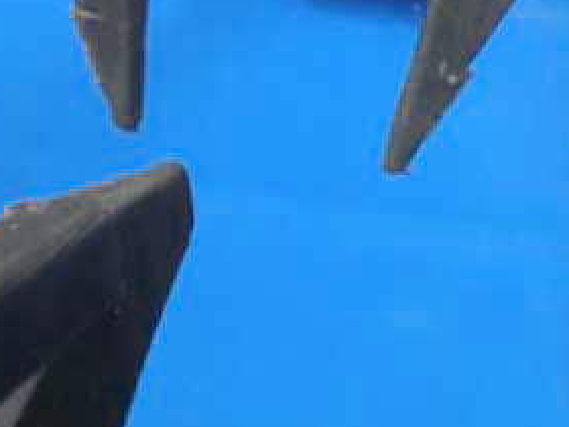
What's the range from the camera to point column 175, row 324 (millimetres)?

about 547 millimeters

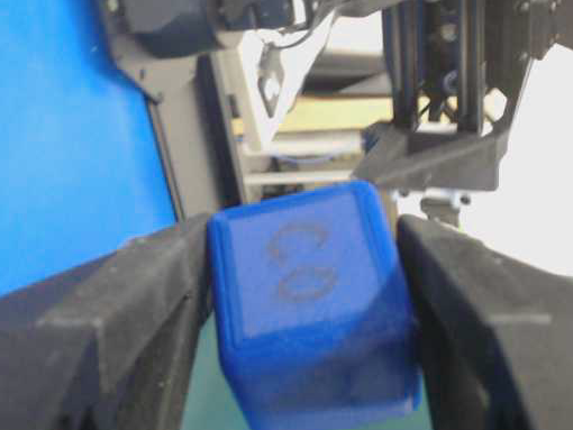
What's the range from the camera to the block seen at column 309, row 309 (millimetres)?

about 135 millimeters

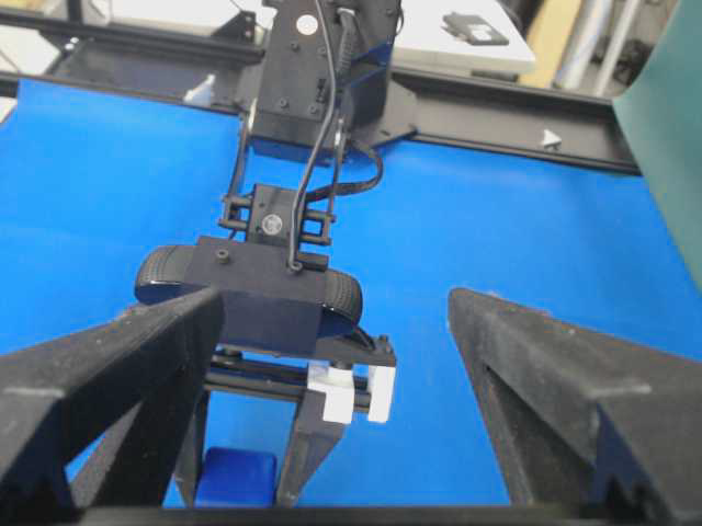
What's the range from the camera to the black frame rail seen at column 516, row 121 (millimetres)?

about 872 millimeters

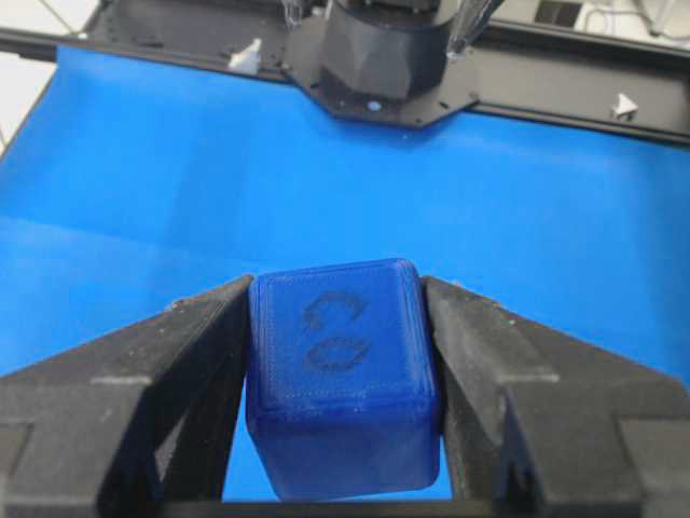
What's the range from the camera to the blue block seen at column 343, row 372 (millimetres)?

about 131 millimeters

